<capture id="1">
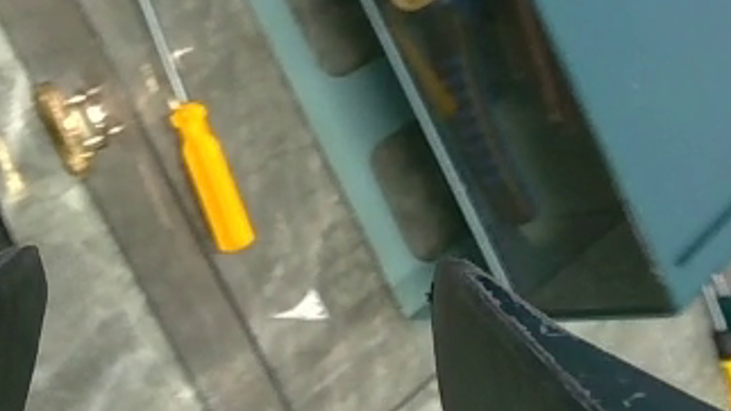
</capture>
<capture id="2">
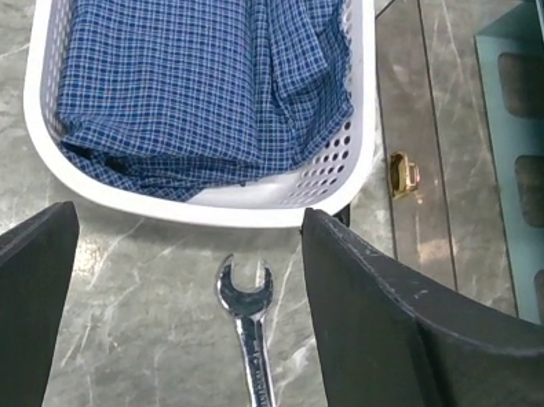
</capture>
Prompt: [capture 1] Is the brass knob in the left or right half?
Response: left

